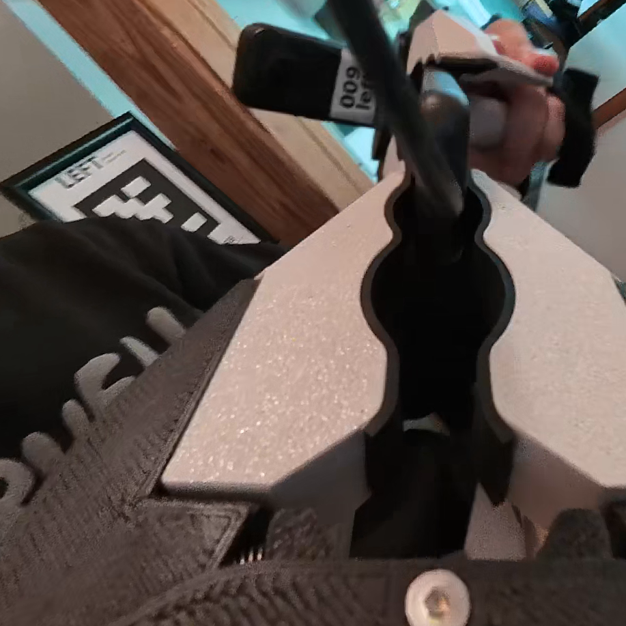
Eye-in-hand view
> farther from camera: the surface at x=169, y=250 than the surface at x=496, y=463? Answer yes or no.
Yes
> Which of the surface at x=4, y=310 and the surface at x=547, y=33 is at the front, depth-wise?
The surface at x=4, y=310
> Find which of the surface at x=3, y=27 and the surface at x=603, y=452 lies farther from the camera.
The surface at x=3, y=27
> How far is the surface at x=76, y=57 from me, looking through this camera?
Approximately 3355 millimeters
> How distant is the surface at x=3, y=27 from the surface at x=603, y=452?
Approximately 3868 millimeters
